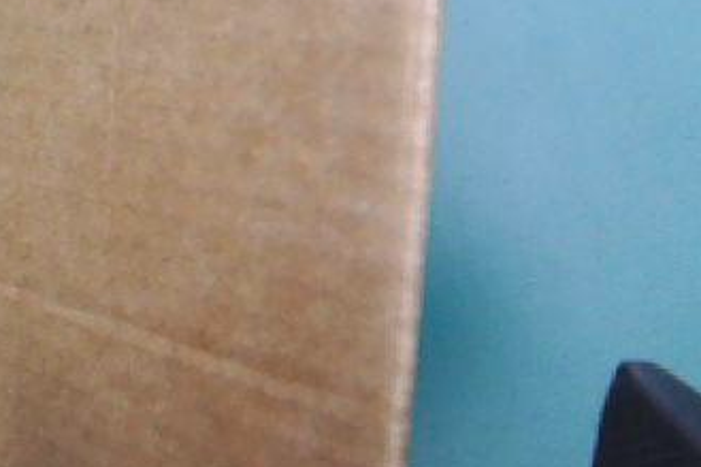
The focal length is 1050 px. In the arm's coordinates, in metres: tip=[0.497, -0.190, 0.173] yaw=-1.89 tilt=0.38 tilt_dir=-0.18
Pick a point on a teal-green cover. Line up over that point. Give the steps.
Teal-green cover: at (650, 195)
Where the gripper would land: (272, 431)
Error right in the picture ≈ 0.069 m
Error up in the picture ≈ 0.028 m
Picture right, in the arm's axes = (cos(yaw), sin(yaw)) = (cos(-1.89), sin(-1.89)) = (-0.314, -0.949)
Picture up, in the arm's axes = (-sin(yaw), cos(yaw)) = (0.949, -0.314)
Move = error right * picture right + error up * picture up = 0.069 * (-0.314, -0.949) + 0.028 * (0.949, -0.314) = (0.005, -0.074) m
Goal = tip + move = (0.497, -0.190) + (0.005, -0.074) = (0.502, -0.264) m
Length of the move = sqrt(0.005^2 + (-0.074)^2) = 0.074 m
Already lined up (within 0.02 m)? 0.074 >= 0.02, so no
